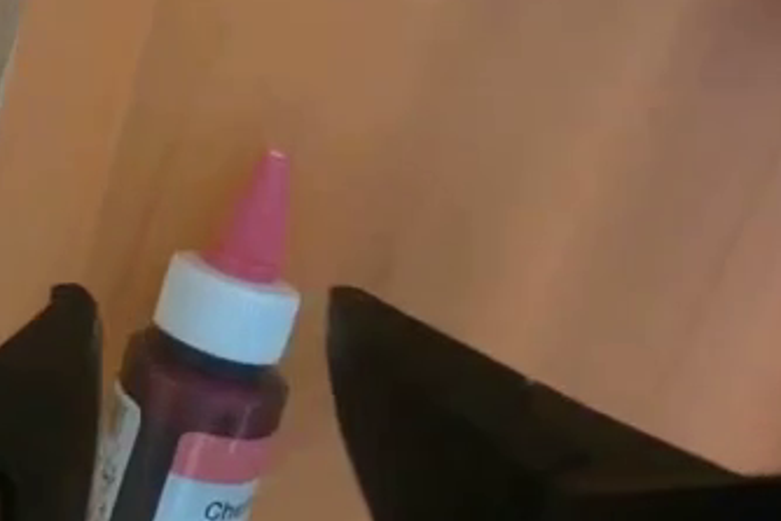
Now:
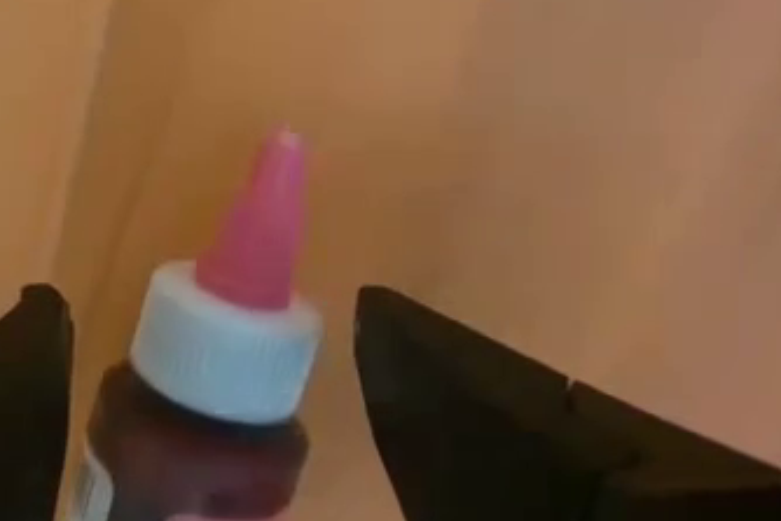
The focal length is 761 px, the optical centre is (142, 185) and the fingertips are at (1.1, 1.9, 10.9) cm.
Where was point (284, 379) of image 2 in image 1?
[273, 334]
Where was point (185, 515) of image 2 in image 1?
[196, 433]
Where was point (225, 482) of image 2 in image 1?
[228, 409]
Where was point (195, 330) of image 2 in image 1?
[205, 295]
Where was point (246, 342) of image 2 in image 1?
[244, 305]
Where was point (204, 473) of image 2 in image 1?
[211, 401]
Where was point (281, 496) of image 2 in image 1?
[271, 422]
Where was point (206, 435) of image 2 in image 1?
[214, 374]
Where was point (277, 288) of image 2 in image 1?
[268, 266]
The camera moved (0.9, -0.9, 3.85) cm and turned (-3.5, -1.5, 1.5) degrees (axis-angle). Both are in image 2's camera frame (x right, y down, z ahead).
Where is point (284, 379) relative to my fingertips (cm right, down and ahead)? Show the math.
In image 1: (273, 334)
Lens distortion: small
Corrected for the turn = (273, 334) rotated by (3.5, 1.5, -1.5) degrees = (295, 283)
Parallax in y = 283 - 379 = -96 px
Pixels from centre = 283 - 185 = 98 px
Depth = (focal length * move down - pixels from centre * move ahead) / parallax = (761 * (-0.9) - 98 * 3.85) / (-96) = (-684.9 - 377.3) / (-96) = -1062.2 / (-96) = 11.1 cm
Right of the camera = (x - centre x) * depth / focal length = (284 - 142) * 11.1 / 761 = 2.1 cm
Down from the camera = (y - centre y) * depth / focal length = (379 - 185) * 11.1 / 761 = 2.8 cm
Offset = (right, down, depth) - fingertips = (2.1, 2.8, 11.1) - (1.1, 1.9, 10.9) = (1.0, 0.9, 0.2) cm
If I closed now, would that point be between the fingertips? yes
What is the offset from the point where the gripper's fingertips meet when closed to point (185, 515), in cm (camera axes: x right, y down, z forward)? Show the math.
In image 1: (196, 433)
Lens distortion: small
Corrected for the turn = (196, 433) rotated by (3.5, 1.5, -1.5) degrees = (221, 381)
Parallax in y = 381 - 515 = -134 px
Pixels from centre = 381 - 185 = 196 px
Depth = (focal length * move down - pixels from centre * move ahead) / parallax = (761 * (-0.9) - 196 * 3.85) / (-134) = (-684.9 - 754.6) / (-134) = -1439.5 / (-134) = 10.7 cm
Right of the camera = (x - centre x) * depth / focal length = (185 - 142) * 10.7 / 761 = 0.6 cm
Down from the camera = (y - centre y) * depth / focal length = (515 - 185) * 10.7 / 761 = 4.6 cm
Offset = (right, down, depth) - fingertips = (0.6, 4.6, 10.7) - (1.1, 1.9, 10.9) = (-0.5, 2.7, -0.2) cm
If I closed now, would that point be between the fingertips? no
